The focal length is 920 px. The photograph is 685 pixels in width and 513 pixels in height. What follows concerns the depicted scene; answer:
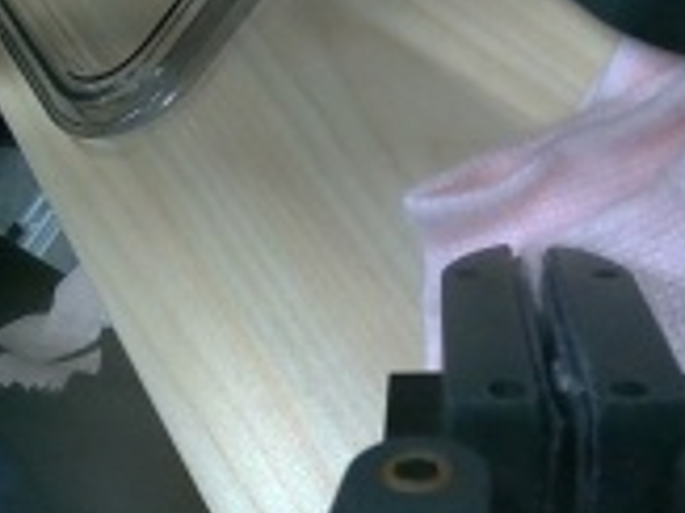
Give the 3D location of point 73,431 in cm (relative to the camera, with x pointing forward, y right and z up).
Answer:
(28.2, -7.9, -5.2)

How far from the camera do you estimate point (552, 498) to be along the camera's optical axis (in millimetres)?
78

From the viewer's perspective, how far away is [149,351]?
0.584 feet

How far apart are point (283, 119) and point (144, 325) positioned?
4.8cm

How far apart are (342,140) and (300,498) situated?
6.1 centimetres

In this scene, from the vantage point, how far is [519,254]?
0.116 meters

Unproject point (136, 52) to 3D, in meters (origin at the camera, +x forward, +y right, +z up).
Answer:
(0.200, -0.043, 0.043)

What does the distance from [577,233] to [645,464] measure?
47 millimetres

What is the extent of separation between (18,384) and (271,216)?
0.553 feet

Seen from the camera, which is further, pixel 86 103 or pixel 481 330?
pixel 86 103

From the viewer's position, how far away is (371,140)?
6.23 inches

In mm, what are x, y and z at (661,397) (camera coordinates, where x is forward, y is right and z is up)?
(71, 26, -11)

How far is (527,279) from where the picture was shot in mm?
103

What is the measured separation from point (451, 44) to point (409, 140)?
0.018 m

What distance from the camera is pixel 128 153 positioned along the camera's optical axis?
0.201m

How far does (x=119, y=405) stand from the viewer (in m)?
0.292

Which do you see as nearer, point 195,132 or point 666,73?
point 666,73

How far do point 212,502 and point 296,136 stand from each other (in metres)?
0.066

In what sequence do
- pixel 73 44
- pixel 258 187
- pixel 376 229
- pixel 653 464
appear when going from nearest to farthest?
1. pixel 653 464
2. pixel 376 229
3. pixel 258 187
4. pixel 73 44

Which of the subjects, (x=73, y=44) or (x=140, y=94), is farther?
(x=73, y=44)

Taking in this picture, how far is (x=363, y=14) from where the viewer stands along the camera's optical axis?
169 mm

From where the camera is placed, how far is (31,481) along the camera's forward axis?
264 mm

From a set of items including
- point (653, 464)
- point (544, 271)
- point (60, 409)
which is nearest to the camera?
point (653, 464)
